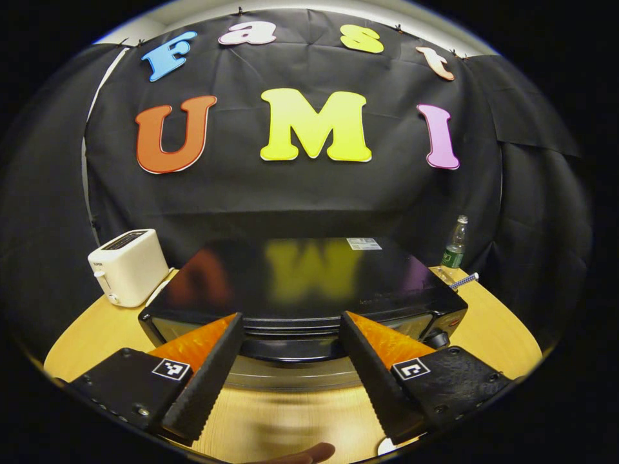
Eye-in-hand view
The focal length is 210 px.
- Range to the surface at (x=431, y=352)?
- Roughly 78 mm from the viewpoint.
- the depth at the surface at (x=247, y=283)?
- About 196 mm from the camera.
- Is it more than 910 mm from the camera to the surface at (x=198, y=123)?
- No.
